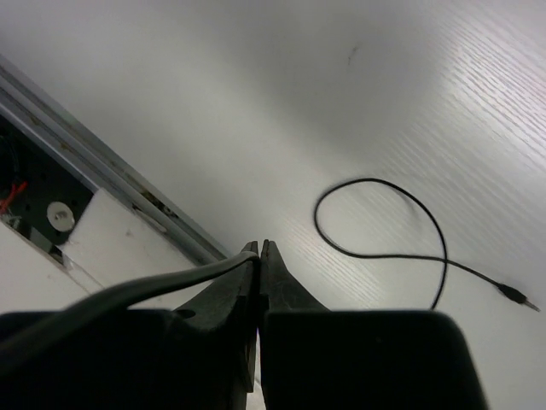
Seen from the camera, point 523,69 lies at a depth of 0.220m.
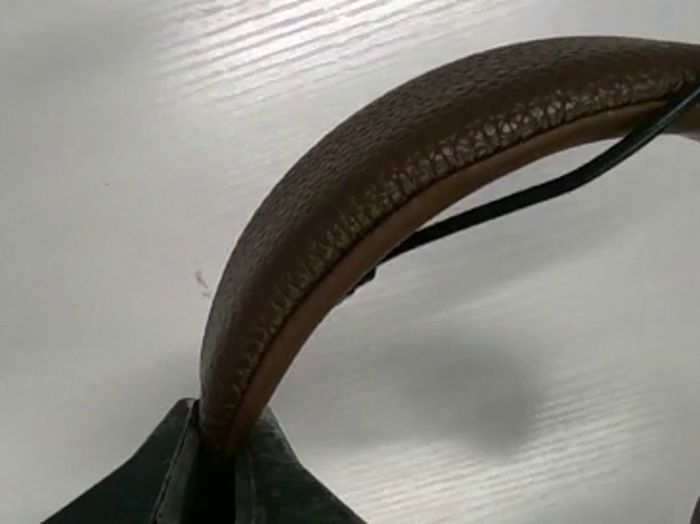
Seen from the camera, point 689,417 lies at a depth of 0.315m.
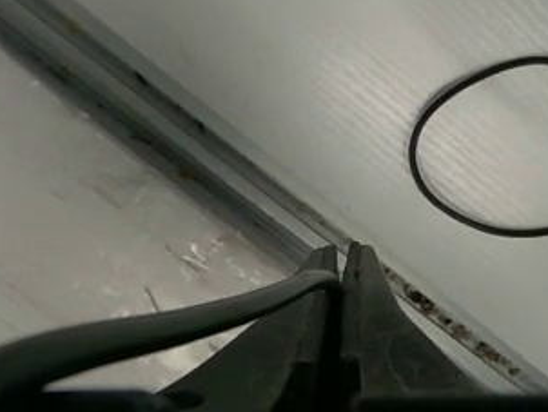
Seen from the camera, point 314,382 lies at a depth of 0.081m.
